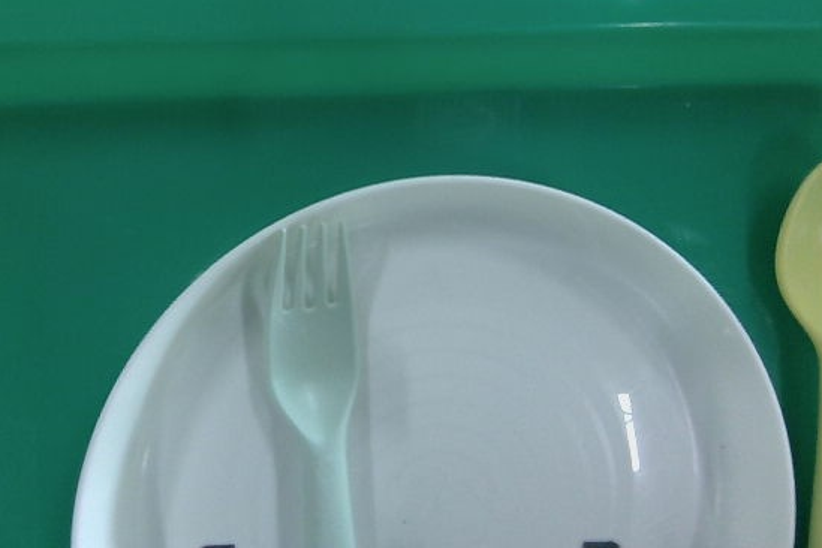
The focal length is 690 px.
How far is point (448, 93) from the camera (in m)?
0.189
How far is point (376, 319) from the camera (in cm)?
18.3
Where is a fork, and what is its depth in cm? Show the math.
Location: (309, 327)
Edges: (271, 390), (356, 384)
Span in pixels = √((356 - 271)² + (390 - 384)²) = 85 px
Actual span ≈ 2.2 cm
Distance = focal length · actual span / span in pixels = 690 · 2.2 / 85 = 17.9 cm
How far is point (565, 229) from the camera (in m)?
0.179
